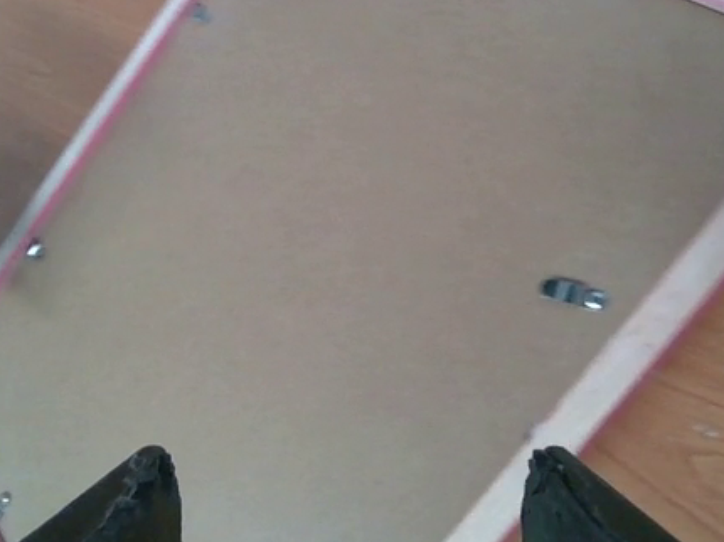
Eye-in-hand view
**how far from the brown backing board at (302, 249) are the gripper tips right now
Round it. Answer in a sentence.**
Right now, the brown backing board is 23 centimetres from the gripper tips.

